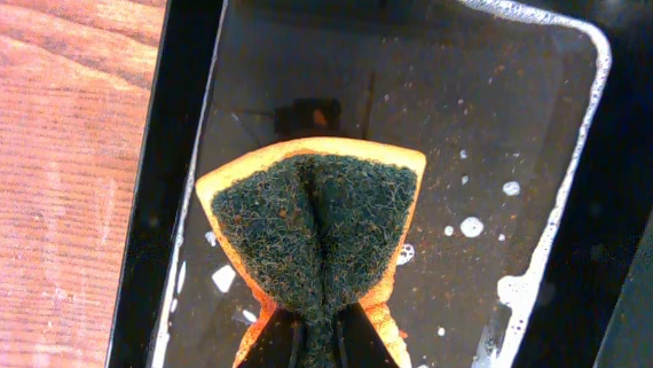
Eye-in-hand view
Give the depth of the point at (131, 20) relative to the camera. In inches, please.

approximately 6.1 inches

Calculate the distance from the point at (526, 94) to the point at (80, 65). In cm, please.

approximately 19.8 centimetres

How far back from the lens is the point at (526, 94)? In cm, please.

approximately 16.7 centimetres

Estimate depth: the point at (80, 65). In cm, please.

approximately 15.8 centimetres

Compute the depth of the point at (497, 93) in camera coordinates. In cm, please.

approximately 16.7 centimetres

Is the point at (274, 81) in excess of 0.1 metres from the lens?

yes

